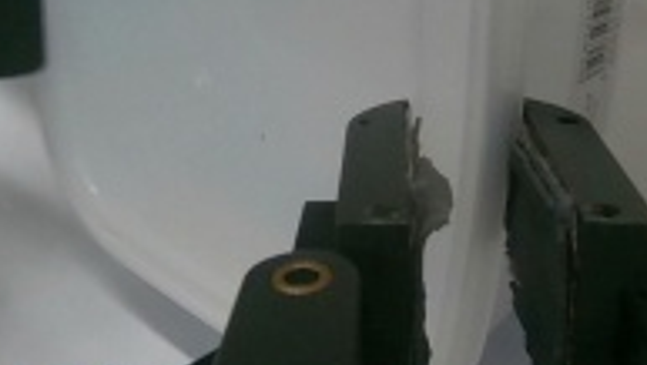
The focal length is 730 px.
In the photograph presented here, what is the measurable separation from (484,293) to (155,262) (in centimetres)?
10.5

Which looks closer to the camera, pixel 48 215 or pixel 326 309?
pixel 326 309

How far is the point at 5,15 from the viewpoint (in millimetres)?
166

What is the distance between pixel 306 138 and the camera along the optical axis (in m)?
0.136

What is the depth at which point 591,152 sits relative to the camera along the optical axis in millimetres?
86

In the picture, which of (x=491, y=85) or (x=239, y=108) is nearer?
(x=491, y=85)

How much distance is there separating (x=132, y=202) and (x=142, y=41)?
43 mm

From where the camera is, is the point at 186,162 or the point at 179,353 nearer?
the point at 186,162

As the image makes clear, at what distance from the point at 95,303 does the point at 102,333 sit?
0.038 ft

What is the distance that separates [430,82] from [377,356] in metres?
0.038

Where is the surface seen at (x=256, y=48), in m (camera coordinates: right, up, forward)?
(-0.012, 0.026, 0.139)

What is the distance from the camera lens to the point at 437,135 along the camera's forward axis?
0.097 m

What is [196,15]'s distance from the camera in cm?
15.2

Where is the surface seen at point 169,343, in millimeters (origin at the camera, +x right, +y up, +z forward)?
(-43, -45, 216)

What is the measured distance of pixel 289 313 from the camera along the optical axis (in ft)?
0.219

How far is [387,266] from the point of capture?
0.076 metres

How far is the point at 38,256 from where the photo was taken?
0.255 metres

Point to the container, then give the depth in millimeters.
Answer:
[263,5], 131 millimeters
